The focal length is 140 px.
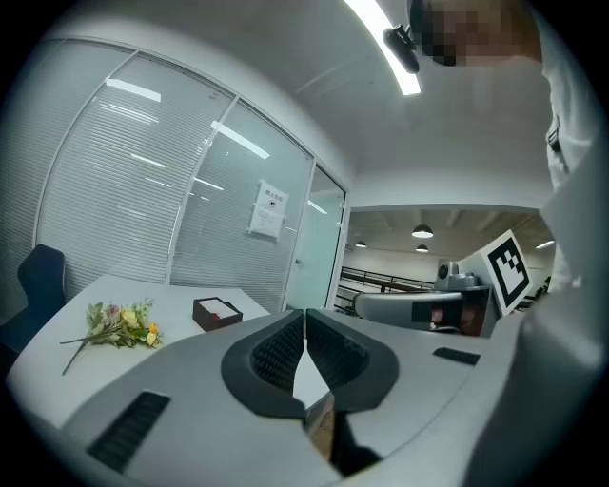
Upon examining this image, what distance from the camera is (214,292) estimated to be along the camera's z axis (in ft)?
2.905

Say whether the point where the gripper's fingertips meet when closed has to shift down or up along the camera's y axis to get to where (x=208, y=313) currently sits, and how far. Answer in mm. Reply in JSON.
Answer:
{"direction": "down", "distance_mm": 224}

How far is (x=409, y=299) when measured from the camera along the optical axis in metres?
0.091

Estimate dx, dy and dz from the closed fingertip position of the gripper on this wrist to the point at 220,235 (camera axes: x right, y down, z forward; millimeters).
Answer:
(-640, -99, 891)

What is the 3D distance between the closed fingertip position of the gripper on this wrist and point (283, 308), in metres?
1.544

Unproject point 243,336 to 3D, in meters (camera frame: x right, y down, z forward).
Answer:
(-0.033, 0.051, 0.066)

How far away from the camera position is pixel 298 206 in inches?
61.68

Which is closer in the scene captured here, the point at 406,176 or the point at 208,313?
the point at 208,313

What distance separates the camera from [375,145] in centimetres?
218.0

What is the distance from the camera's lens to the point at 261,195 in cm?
122.1

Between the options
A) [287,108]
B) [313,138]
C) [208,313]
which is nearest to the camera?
[208,313]

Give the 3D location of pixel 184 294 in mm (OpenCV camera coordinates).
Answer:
(-721, 321, 691)

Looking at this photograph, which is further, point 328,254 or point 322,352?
point 328,254

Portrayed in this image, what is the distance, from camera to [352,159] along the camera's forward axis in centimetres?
243.8

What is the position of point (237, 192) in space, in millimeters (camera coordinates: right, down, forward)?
(-534, -395, 1069)

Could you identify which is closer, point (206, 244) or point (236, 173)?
point (206, 244)

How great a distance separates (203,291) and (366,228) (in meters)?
4.771

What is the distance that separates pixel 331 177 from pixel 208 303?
210.9cm

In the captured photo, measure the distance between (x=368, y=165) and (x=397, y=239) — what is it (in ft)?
9.224

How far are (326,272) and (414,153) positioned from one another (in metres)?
2.508

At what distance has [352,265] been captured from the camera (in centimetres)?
445.3

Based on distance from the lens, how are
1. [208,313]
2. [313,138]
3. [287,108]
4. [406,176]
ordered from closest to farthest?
1. [208,313]
2. [287,108]
3. [313,138]
4. [406,176]

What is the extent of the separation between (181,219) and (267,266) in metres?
0.827

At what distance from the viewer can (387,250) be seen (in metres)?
4.212

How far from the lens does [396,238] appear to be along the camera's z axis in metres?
4.142

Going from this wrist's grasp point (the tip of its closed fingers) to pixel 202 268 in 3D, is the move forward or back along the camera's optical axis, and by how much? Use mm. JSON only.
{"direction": "forward", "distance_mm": 803}

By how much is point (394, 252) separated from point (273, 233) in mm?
4203
